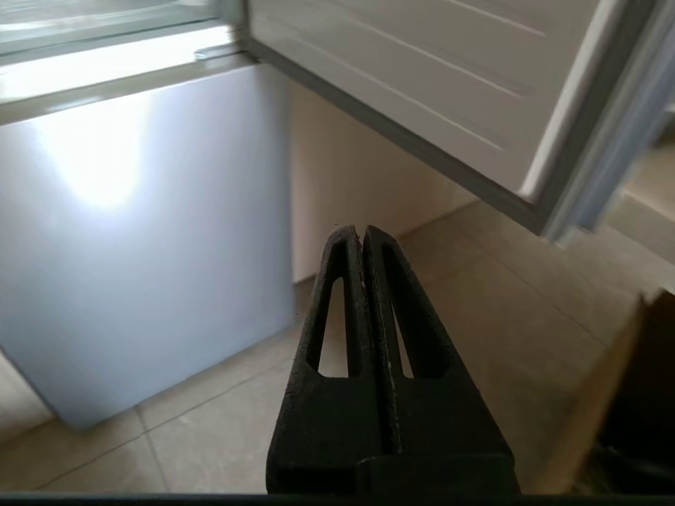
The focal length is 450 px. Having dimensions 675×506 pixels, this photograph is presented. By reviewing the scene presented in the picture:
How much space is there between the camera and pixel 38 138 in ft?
2.032

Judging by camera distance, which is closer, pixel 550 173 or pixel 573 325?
pixel 550 173

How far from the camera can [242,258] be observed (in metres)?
1.014

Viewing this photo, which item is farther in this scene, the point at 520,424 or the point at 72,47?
the point at 520,424

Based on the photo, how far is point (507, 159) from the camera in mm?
452

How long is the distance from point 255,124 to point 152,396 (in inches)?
29.06

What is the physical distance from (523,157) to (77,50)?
0.627m

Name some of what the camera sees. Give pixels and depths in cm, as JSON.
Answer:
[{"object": "floor", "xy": [489, 296], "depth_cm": 147.1}]

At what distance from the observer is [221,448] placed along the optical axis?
41.93 inches

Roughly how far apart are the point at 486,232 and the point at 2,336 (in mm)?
1478

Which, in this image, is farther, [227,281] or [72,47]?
[227,281]

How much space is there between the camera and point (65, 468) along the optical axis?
98.0 centimetres

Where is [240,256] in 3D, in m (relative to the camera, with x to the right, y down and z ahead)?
(-0.216, 0.008, 1.004)

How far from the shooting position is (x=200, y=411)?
1121mm

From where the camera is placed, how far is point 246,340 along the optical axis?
1209 millimetres

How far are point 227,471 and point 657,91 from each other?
104.8 centimetres

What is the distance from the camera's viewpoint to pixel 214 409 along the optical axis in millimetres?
1129

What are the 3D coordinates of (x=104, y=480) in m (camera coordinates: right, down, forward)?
(-0.512, 0.501, 0.973)
